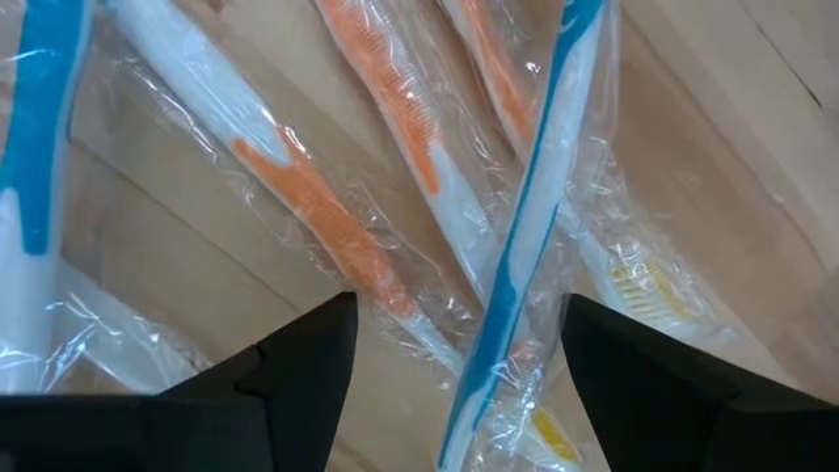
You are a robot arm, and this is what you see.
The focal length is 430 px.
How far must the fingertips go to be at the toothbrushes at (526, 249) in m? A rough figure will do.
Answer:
Something like 0.02 m.
